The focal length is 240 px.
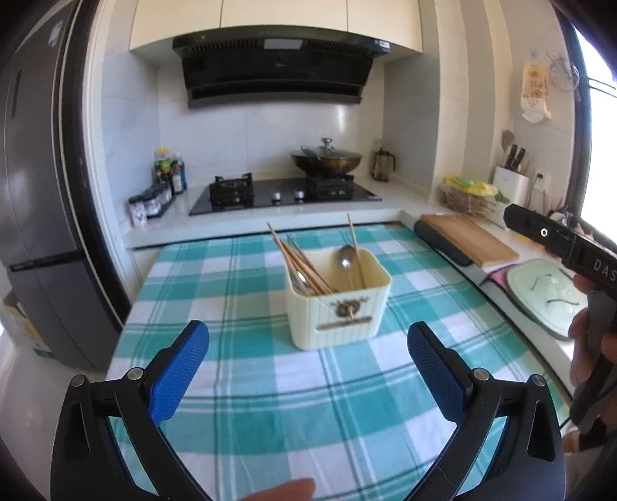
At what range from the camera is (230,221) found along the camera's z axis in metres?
0.73

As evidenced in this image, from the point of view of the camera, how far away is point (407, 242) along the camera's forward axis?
0.74m

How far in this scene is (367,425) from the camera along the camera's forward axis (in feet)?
0.87

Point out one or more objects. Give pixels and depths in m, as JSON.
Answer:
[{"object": "cream utensil holder", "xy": [339, 305], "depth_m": 0.342}, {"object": "metal spoon", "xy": [346, 259], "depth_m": 0.440}, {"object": "teal checked tablecloth", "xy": [250, 385], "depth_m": 0.324}]

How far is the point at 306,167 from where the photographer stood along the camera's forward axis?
939 mm

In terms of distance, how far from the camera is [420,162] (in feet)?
3.19

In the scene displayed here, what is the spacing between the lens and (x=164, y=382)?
0.07 meters

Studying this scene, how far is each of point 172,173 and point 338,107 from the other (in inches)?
36.84

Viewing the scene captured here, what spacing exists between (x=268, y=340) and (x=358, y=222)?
56.2cm

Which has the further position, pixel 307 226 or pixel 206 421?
pixel 307 226

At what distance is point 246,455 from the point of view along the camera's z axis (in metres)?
0.22

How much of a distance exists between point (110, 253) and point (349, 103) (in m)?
1.27

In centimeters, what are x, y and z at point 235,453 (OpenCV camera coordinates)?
(-9.4, 26.3, 22.4)

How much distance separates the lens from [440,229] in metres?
0.65

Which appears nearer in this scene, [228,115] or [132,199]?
[132,199]

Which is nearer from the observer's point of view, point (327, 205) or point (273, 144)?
point (327, 205)

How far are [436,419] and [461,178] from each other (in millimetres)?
969

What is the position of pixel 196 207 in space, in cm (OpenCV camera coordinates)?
(-42.3, -18.3, 83.3)
